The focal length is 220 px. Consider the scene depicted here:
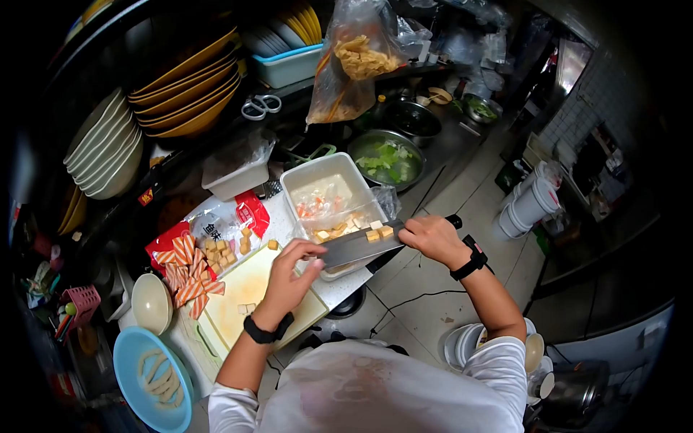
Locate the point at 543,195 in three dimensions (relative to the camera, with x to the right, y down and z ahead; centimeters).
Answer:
(141.3, -21.3, 110.0)

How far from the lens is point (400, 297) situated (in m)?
1.56

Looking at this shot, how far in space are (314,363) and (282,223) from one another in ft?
1.43

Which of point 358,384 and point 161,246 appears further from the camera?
point 161,246

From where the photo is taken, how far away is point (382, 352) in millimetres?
355

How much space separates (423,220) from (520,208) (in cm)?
163.2

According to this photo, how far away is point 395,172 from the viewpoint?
84.1 centimetres

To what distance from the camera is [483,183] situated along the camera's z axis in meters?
1.87

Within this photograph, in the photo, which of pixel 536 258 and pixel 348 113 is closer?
pixel 348 113

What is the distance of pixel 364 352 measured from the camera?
366 millimetres

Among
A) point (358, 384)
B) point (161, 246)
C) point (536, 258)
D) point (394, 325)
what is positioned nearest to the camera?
point (358, 384)

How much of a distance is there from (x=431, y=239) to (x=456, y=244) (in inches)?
2.12

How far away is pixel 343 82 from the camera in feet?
1.63

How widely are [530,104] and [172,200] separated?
3.52 meters

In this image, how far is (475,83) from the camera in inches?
45.28

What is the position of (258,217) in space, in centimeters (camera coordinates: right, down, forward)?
(-27.5, -2.5, 66.8)

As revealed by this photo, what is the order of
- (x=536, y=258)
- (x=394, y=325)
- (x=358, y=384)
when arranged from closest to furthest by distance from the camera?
(x=358, y=384) < (x=394, y=325) < (x=536, y=258)

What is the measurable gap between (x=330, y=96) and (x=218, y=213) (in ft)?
1.53

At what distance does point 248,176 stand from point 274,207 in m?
0.17

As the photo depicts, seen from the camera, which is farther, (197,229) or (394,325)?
(394,325)

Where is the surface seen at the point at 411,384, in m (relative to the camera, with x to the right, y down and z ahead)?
(0.091, 0.220, 0.238)

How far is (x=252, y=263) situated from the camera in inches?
23.41

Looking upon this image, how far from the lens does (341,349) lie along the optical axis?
403mm
